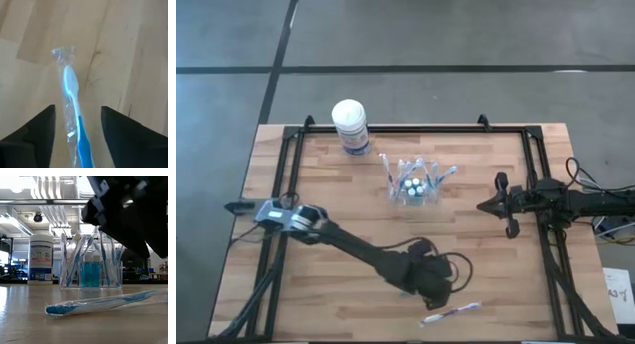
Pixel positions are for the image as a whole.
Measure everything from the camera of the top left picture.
what is distance of the wrapped blue toothbrush at column 74, row 122 to the camera
Measure in centimeters. A rough figure will do. Return JSON. Answer: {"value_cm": 16}
What's the camera depth reading for pixel column 2, row 12, in centimeters? A rough figure will do. Return JSON. Answer: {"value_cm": 18}
Depth comparison between pixel column 11, row 137 and pixel column 11, row 68: which is farther? Return JSON. Answer: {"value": "pixel column 11, row 68"}
Please determine how far apart the wrapped blue toothbrush at column 74, row 122 and pixel column 115, row 52 are. Measure in centimeters. A rough figure will do. Return JSON. Answer: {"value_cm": 9}
distance from camera to pixel column 34, row 32, in centimeters? A rough figure will do. Return JSON. Answer: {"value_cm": 18}
Quick one: depth of pixel column 115, row 52, in centimeters? A rough figure will do. Return JSON. Answer: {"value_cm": 18}
distance pixel column 2, row 12 and pixel column 34, row 32
Measure in centimeters. A rough figure will do. Return JSON. Answer: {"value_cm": 5}
